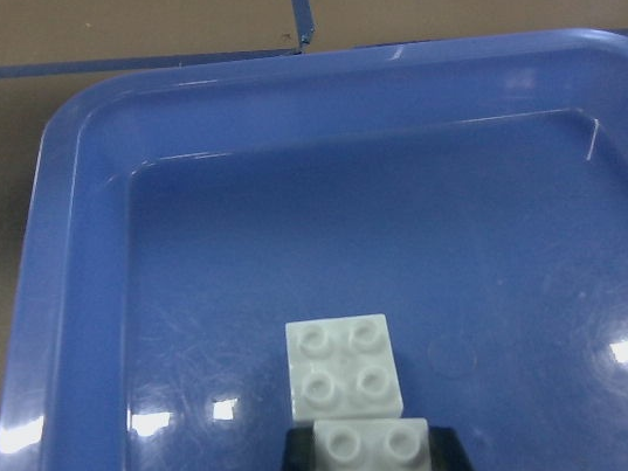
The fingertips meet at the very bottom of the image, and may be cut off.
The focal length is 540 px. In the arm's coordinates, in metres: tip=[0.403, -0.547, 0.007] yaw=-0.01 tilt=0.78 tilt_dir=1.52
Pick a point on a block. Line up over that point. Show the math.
Block: at (343, 368)
Spot straight below the gripper: (371, 462)
Offset right in the image ≈ -0.008 m
Offset up in the image ≈ 0.023 m
Image right, in the arm's axes = (cos(yaw), sin(yaw)) = (cos(-0.01), sin(-0.01)) = (1.000, -0.010)
Image up, in the arm's axes = (-sin(yaw), cos(yaw)) = (0.010, 1.000)
Move = offset right × image right + offset up × image up = -0.008 × (1.000, -0.010) + 0.023 × (0.010, 1.000) = (-0.008, 0.023) m
Goal = tip + move = (0.403, -0.547) + (-0.008, 0.023) = (0.395, -0.524) m
Length of the move = √((-0.008)² + 0.023²) = 0.024 m
Already lined up (within 0.02 m)? 0.024 ≥ 0.02, so no
